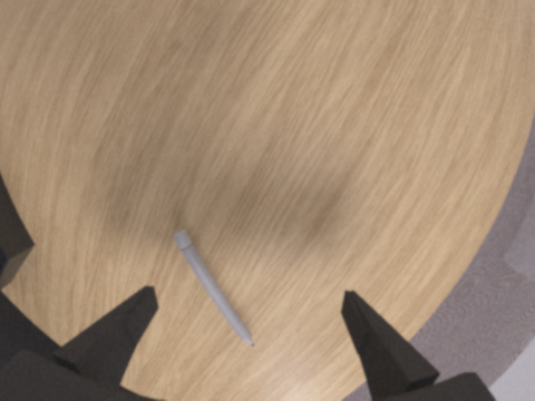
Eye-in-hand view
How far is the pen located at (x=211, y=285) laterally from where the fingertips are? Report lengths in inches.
1.2 inches left
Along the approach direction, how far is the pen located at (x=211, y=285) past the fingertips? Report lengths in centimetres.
around 4.8 centimetres
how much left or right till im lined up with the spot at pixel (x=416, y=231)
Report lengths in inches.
5.3 inches right
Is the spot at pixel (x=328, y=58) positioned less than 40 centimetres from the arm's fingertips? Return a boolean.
true
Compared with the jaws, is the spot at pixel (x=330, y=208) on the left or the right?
right
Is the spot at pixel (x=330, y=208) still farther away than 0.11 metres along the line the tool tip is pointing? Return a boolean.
false
